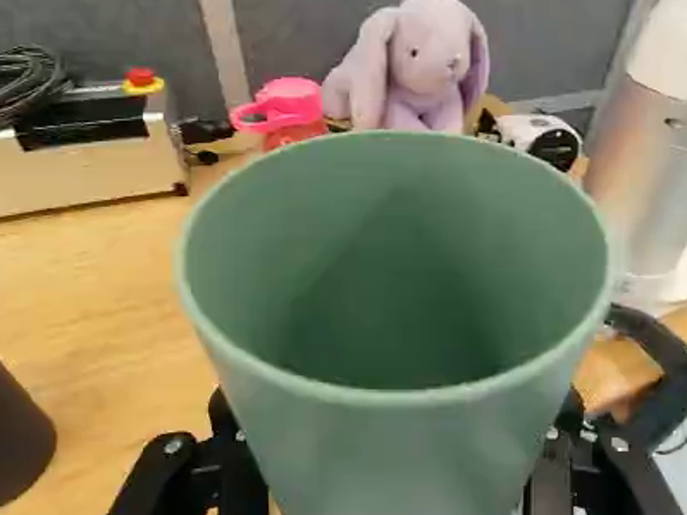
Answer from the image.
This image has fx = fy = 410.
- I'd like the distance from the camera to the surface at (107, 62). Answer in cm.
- 60.8 cm
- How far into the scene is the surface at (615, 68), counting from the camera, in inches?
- 33.9 in
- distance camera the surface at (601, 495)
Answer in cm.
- 10.4 cm
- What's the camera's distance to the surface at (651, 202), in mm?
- 324 mm
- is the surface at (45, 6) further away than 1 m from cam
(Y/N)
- N
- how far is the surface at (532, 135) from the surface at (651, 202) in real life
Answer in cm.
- 22.3 cm
